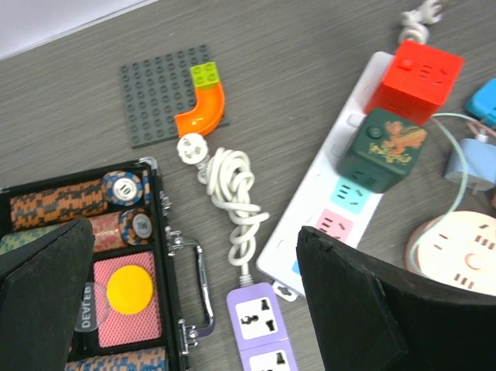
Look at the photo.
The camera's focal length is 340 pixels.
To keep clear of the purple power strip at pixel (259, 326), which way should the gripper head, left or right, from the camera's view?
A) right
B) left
B
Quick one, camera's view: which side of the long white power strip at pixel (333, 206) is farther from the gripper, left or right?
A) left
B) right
B
